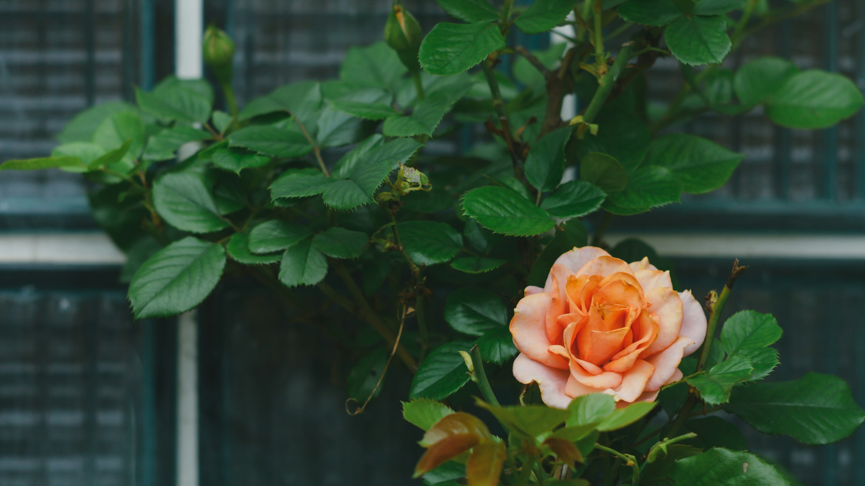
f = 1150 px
the orange rose bloom width across (centimeters): 9.5
